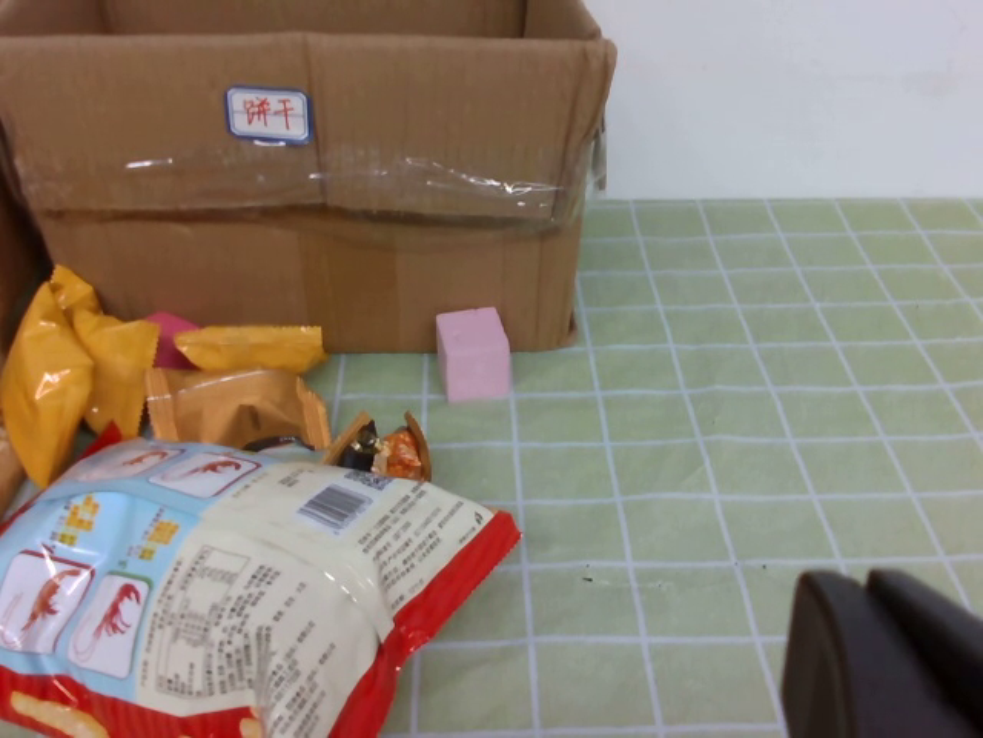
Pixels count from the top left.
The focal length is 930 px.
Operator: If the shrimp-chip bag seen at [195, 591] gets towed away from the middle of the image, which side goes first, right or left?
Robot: left
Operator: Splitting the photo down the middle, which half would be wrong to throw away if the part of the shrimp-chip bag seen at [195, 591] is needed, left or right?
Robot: left
